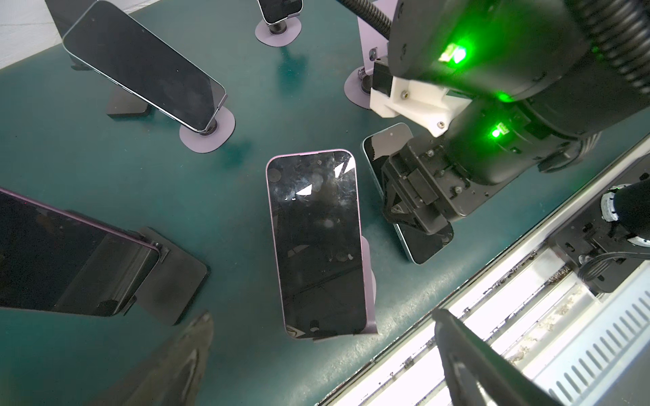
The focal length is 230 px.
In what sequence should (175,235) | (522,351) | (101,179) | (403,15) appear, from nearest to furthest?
(403,15)
(522,351)
(175,235)
(101,179)

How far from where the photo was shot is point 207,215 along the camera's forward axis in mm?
306

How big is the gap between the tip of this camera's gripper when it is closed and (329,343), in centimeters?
18.3

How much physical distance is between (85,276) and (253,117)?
26.2cm

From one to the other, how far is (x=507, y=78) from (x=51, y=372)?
0.464 meters

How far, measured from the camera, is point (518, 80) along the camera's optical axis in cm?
9.3

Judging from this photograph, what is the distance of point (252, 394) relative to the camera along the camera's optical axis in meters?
0.234

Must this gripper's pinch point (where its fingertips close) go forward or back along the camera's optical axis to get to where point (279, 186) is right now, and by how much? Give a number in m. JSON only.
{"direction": "forward", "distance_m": 0.084}

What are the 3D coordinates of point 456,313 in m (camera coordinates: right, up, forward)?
(0.150, -0.123, 0.252)

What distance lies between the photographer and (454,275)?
264 mm

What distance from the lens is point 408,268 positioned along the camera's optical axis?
0.270 m

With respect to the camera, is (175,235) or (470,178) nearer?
(470,178)

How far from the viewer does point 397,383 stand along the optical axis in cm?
23.2

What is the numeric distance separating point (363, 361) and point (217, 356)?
0.158 m

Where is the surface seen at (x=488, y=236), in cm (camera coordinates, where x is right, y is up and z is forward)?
(20.4, -4.7, 27.8)

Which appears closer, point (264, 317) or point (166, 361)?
point (166, 361)

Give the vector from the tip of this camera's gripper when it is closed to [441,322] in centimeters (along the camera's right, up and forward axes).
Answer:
(4.9, 0.3, -0.3)

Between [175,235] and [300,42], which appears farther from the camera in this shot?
[300,42]

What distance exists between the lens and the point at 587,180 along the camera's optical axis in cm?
29.6

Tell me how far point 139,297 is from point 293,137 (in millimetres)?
269

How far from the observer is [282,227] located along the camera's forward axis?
0.182 meters

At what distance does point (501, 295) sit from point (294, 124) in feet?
1.097

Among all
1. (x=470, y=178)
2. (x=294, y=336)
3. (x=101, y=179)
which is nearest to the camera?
(x=470, y=178)

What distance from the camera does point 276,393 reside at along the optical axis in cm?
23.3

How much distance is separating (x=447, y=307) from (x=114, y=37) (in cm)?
46.1

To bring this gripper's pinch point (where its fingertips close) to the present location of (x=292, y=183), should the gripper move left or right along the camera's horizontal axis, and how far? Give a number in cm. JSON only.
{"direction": "left", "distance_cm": 2.2}

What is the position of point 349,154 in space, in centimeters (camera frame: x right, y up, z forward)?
(2.2, 2.9, 17.5)
